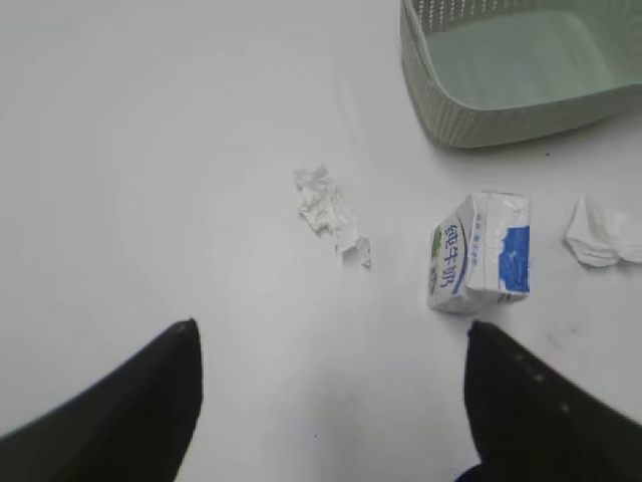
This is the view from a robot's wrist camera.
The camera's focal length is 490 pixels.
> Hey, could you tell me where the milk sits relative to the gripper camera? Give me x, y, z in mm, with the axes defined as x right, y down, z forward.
(97, 13, 305)
